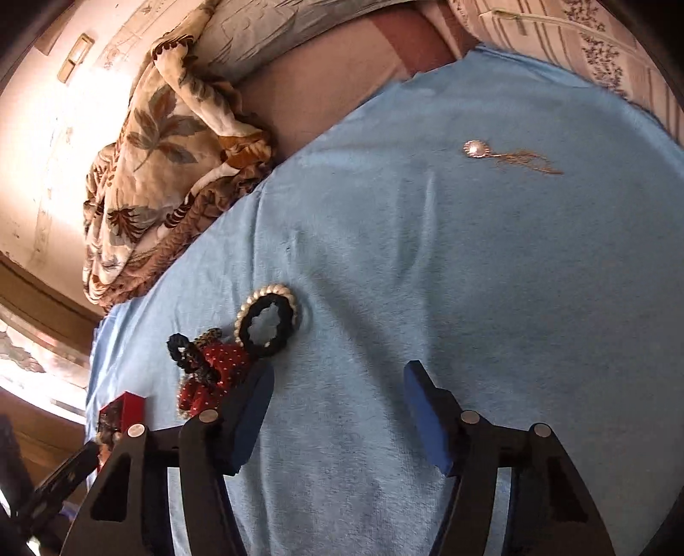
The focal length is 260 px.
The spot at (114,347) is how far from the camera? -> Around 0.483 meters.
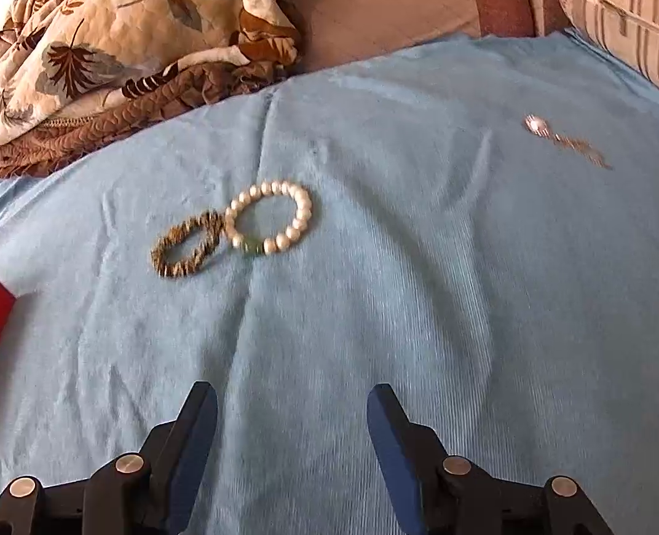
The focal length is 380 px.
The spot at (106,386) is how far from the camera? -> Around 0.200 meters.
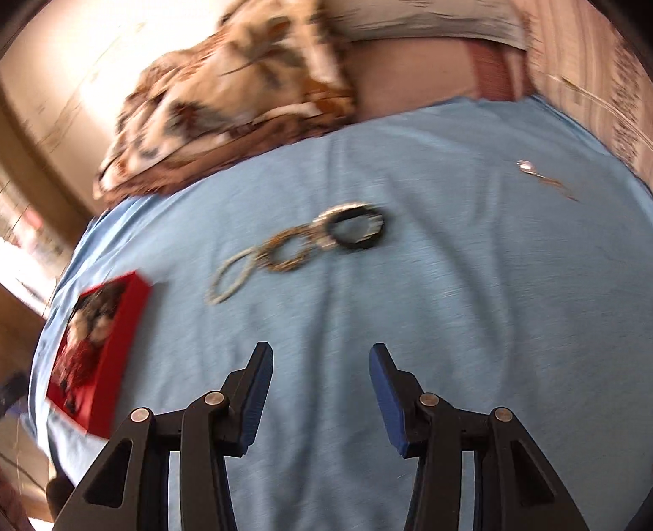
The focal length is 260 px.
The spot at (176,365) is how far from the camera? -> Around 0.217 meters.
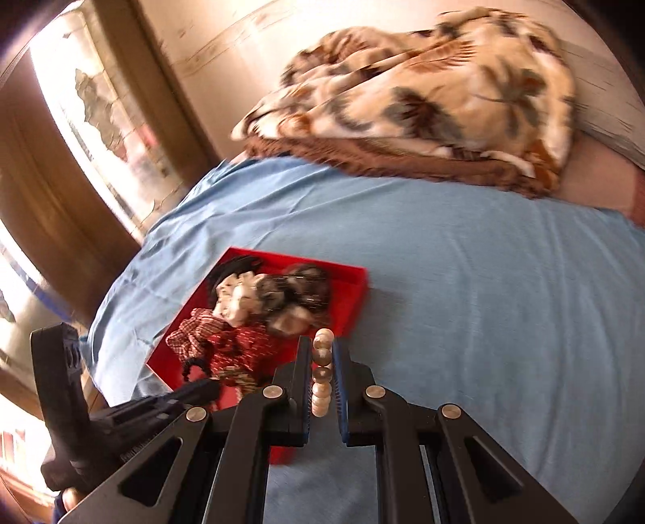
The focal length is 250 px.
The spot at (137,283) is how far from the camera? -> Around 0.475 meters.
